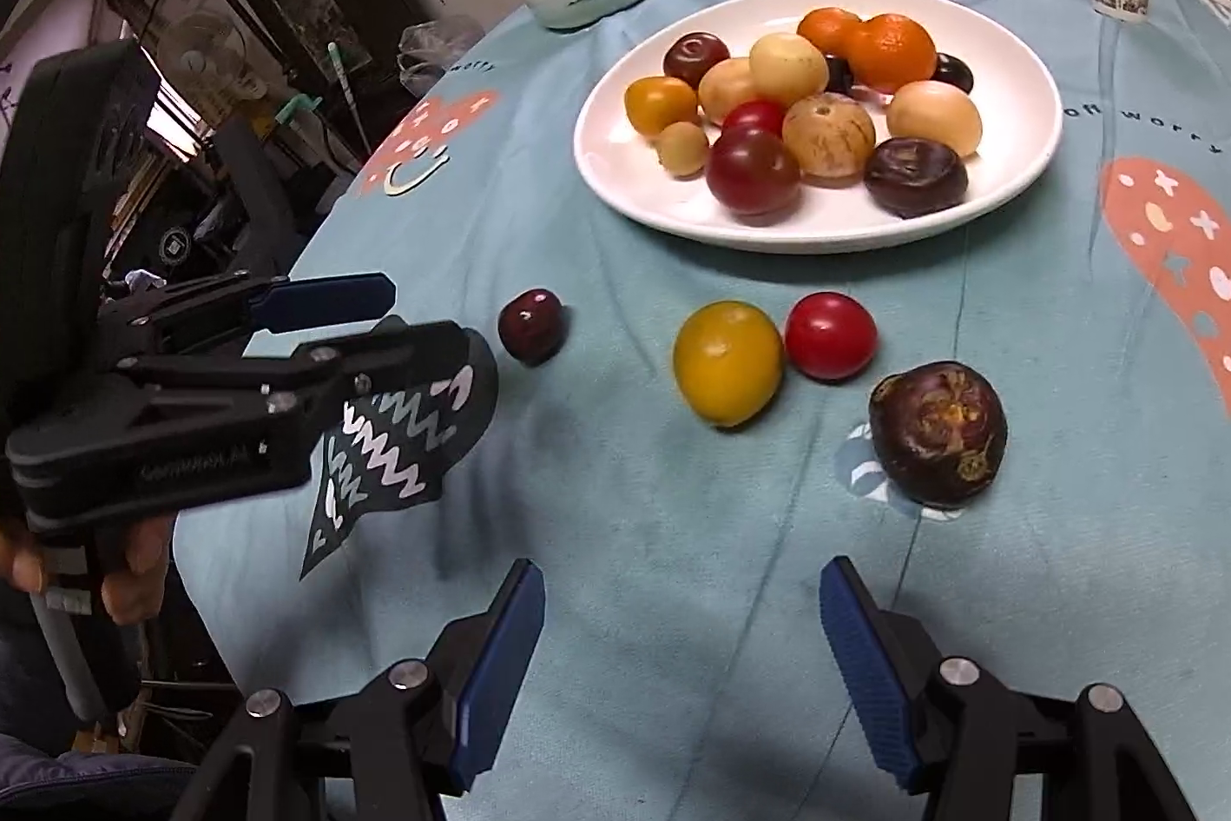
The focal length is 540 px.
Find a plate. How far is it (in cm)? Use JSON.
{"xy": [1017, 94], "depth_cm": 18.9}
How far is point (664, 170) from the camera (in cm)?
25.1
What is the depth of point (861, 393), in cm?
18.1
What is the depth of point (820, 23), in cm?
21.6
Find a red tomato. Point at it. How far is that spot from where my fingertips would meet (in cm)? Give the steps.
Where the fingertips would meet: at (689, 579), depth ≈ 12.9 cm
Red tomato: at (829, 333), depth ≈ 16.9 cm
Forward = object depth − fingertip depth = 16.9 − 12.9 = 4.0 cm
Right of the fingertips ≈ 4.6 cm
Down from the fingertips ≈ -6.9 cm
Total distance = √(forward² + right² + down²) = √(4.0² + 4.6² + (-6.9)²) = 9.2 cm
